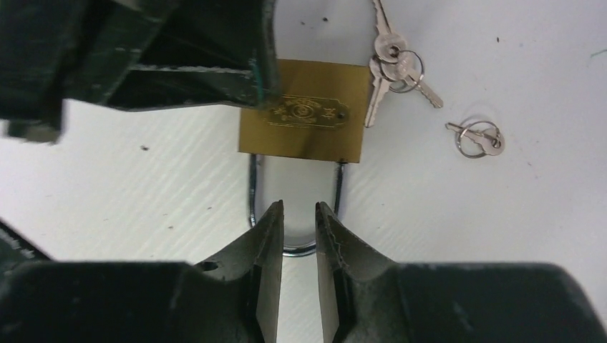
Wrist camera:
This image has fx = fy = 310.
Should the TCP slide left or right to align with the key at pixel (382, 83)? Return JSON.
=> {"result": "right"}
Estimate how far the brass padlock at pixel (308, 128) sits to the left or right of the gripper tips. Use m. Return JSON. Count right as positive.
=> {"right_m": 0.005}
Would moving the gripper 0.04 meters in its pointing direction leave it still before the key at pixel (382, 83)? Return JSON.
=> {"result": true}
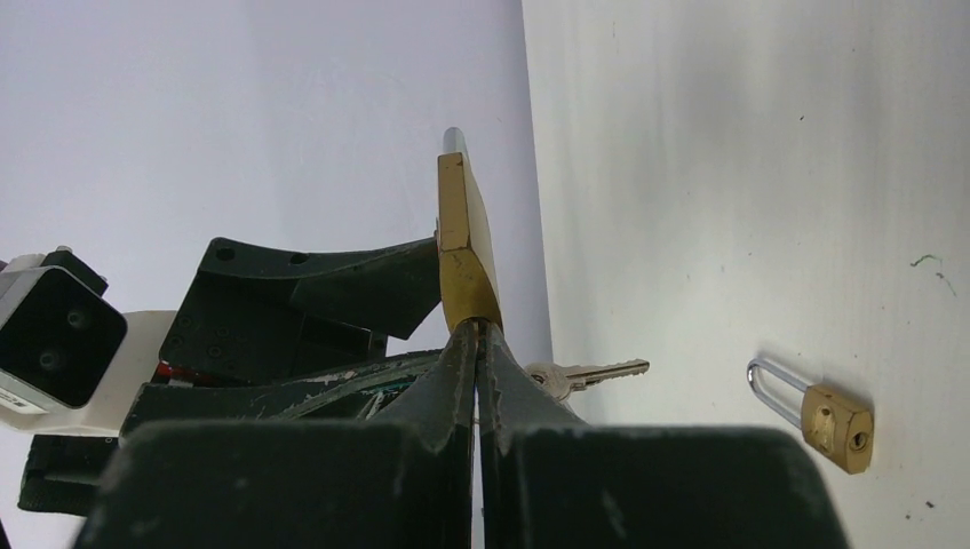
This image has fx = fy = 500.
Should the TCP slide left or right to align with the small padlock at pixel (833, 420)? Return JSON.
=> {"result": "right"}
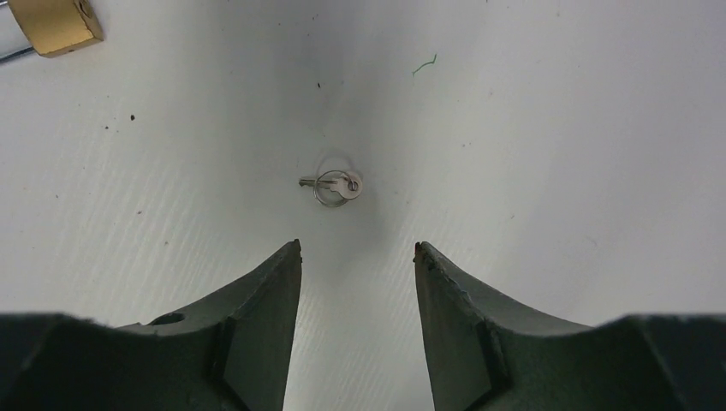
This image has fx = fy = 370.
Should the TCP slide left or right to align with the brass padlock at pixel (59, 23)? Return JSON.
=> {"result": "left"}
